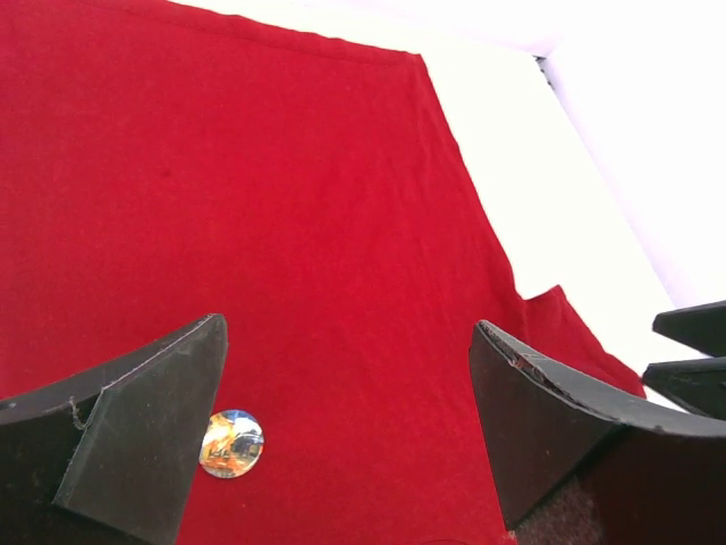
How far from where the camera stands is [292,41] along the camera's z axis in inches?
19.97

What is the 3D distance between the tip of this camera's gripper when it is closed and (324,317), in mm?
235

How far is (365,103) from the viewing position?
0.522m

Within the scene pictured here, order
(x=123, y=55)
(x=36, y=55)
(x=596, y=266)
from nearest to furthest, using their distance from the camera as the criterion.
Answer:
(x=36, y=55)
(x=123, y=55)
(x=596, y=266)

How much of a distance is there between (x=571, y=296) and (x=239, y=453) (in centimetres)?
44.5

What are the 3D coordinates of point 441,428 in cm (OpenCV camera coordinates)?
(7.1, 13.3, 39.2)

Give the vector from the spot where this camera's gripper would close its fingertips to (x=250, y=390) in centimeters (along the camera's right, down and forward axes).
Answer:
(-7.6, 6.5, 17.8)

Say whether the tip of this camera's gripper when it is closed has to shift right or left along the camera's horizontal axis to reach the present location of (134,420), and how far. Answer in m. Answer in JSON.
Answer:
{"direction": "left", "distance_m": 0.042}

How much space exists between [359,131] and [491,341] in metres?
0.418

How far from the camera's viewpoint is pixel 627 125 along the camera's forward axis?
74.9 centimetres

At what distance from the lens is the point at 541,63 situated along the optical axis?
861mm

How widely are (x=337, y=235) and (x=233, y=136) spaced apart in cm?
13.3

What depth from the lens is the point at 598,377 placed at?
1.694 ft

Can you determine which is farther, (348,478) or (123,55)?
(123,55)

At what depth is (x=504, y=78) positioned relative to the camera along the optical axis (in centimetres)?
71.8

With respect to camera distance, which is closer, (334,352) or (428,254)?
(334,352)

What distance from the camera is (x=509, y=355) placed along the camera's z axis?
0.108 m

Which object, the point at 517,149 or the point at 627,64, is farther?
the point at 627,64

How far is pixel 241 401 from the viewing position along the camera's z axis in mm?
322

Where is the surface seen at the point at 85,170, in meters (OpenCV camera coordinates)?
(-0.209, -0.081, 0.335)

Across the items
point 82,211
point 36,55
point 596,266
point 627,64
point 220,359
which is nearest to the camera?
point 220,359

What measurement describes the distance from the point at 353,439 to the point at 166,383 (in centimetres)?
26.8

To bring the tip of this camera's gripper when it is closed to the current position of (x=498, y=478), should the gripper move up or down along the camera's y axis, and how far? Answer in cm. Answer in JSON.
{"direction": "down", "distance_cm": 3.6}

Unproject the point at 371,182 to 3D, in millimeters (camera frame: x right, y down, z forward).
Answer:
(11, -101, 475)

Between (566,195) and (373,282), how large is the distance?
39.7 centimetres

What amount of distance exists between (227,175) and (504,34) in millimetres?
608

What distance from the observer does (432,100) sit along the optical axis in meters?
0.592
